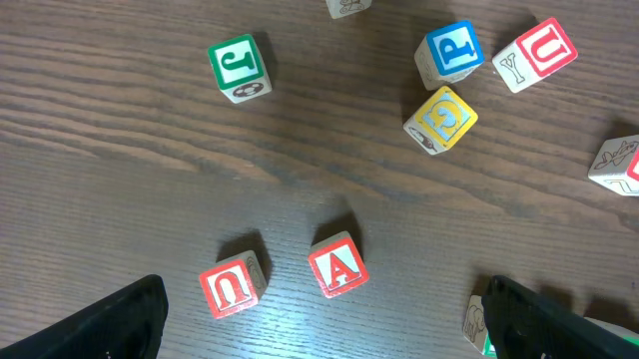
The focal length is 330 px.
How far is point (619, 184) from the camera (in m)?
0.21
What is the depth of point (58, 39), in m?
0.24
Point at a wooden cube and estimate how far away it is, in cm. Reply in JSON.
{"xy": [234, 282], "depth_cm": 20.0}
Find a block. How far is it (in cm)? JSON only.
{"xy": [542, 51], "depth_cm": 20.1}
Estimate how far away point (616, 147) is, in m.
0.21
